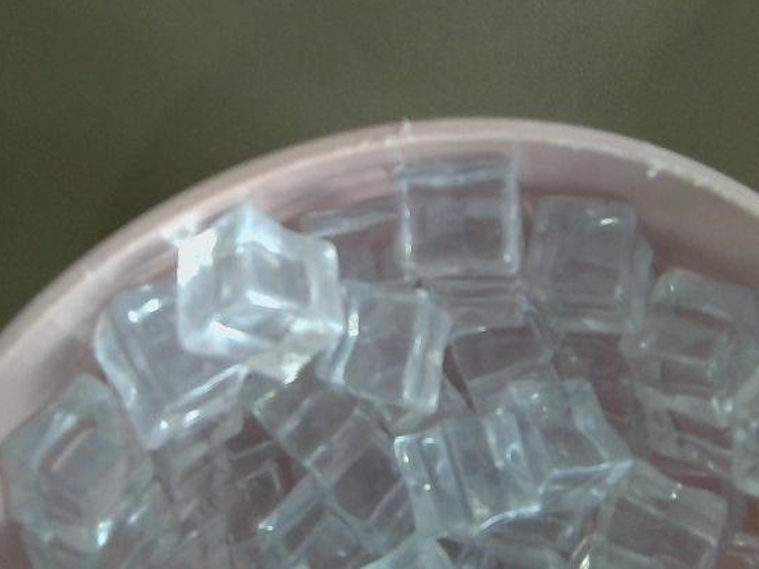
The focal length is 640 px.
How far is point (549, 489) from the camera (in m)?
0.14
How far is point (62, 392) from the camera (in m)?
0.13
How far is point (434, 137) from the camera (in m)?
0.10
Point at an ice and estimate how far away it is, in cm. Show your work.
Position in the image: (258, 286)
Opposite edges: (176, 266), (342, 314)
Apparent size = √((342 - 176)² + (314 - 266)²) = 173 px
Actual size ≈ 3.2 cm
Depth = focal length × actual size / apparent size = 640 × 3.2 / 173 = 11.8 cm
